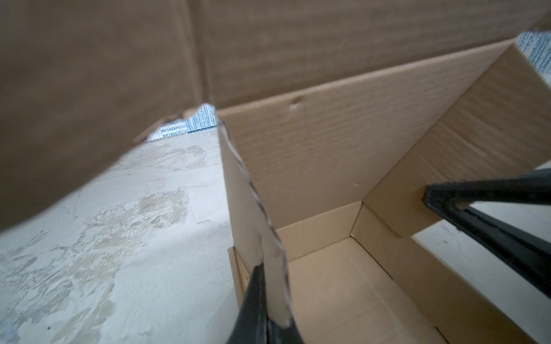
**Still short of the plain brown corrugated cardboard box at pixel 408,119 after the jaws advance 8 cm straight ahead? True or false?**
False

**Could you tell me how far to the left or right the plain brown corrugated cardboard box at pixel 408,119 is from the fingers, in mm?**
Right 76 mm

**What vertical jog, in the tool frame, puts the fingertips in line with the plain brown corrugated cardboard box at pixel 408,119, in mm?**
Up 63 mm

